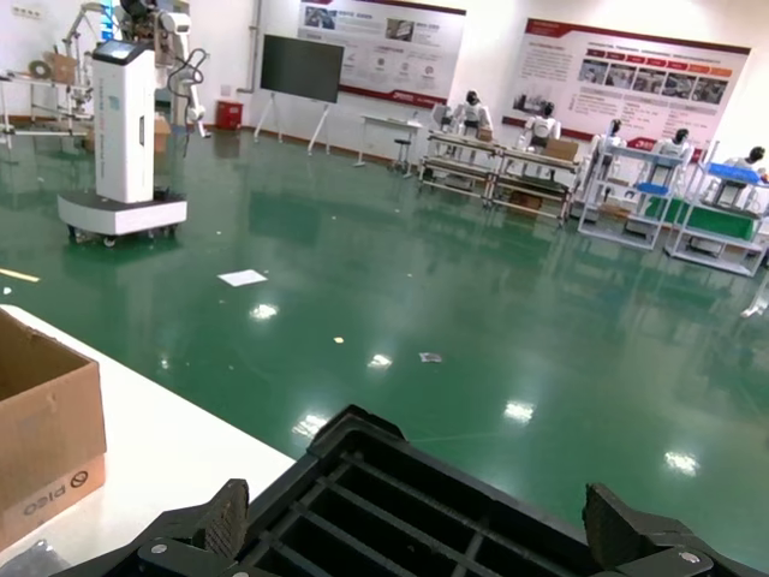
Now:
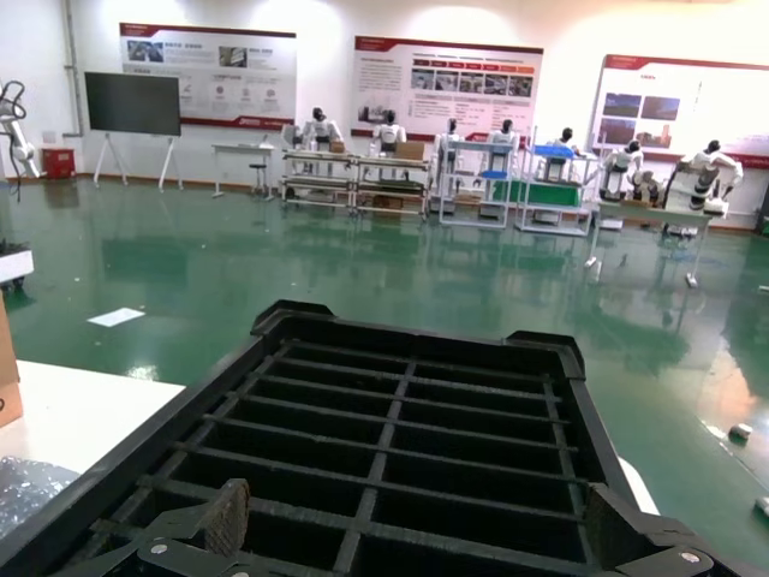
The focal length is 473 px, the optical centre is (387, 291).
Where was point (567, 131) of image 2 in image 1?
[757, 151]
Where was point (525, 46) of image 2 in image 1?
[728, 44]
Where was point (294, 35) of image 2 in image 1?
[465, 12]
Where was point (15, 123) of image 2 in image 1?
[193, 87]
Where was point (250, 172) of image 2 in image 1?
[394, 146]
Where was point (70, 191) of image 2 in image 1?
[233, 142]
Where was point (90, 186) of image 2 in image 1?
[251, 140]
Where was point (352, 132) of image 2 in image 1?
[504, 120]
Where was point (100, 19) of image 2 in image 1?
out of view
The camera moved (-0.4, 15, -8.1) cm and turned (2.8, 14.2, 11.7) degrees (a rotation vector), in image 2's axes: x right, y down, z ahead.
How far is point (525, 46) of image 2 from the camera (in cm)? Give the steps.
In image 1: (728, 44)
Lens distortion: small
With the camera's turn undone = (728, 44) rotated by (-2.8, -14.2, -11.7) degrees = (525, 55)
Disparity in y = 55 − 46 = 9 px, too small to triangulate
Depth by eye ≈ 639.4 cm
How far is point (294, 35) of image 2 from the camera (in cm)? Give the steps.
In image 1: (465, 12)
Lens distortion: small
With the camera's turn undone = (465, 12) rotated by (-2.8, -14.2, -11.7) degrees = (293, 43)
Disparity in y = 43 − 35 = 8 px, too small to triangulate
Depth by eye ≈ 674.3 cm
